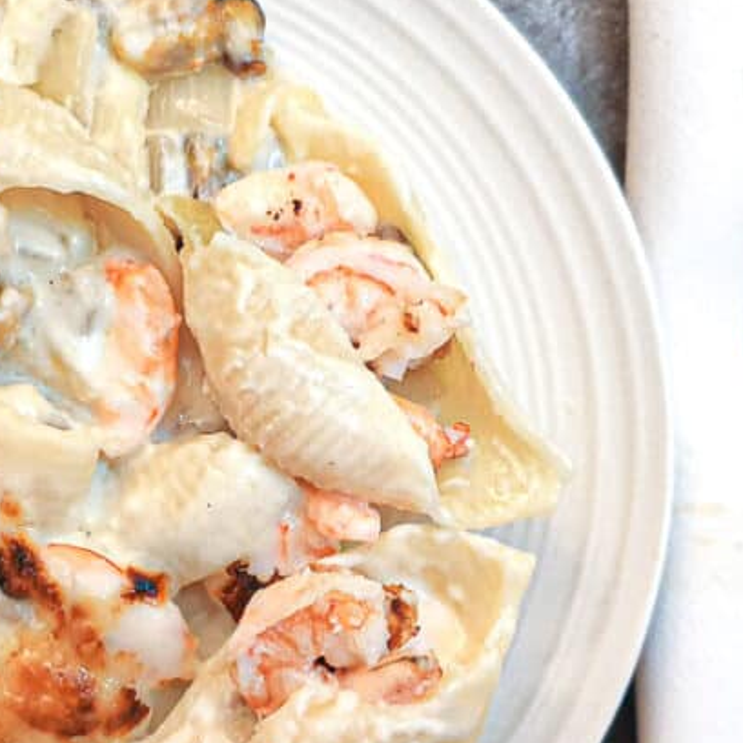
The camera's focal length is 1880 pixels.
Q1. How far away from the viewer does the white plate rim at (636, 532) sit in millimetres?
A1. Approximately 362 millimeters

